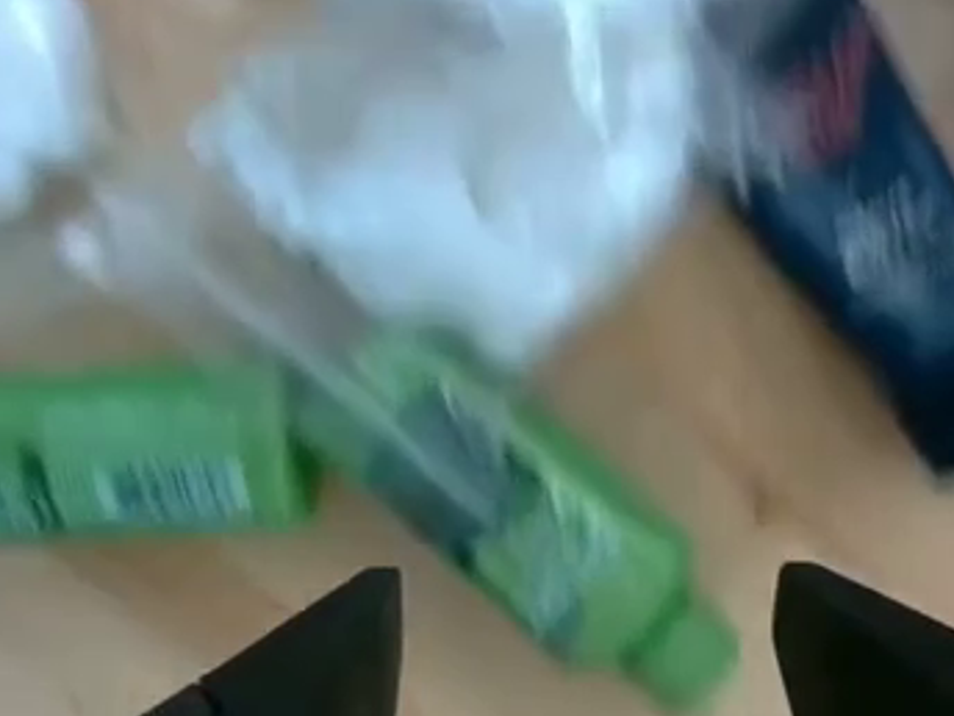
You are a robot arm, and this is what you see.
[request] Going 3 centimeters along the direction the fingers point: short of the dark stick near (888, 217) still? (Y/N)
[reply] Y
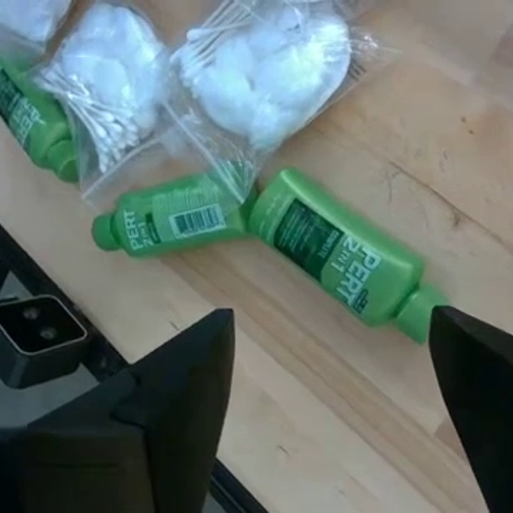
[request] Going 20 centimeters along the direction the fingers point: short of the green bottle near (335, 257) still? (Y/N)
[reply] N
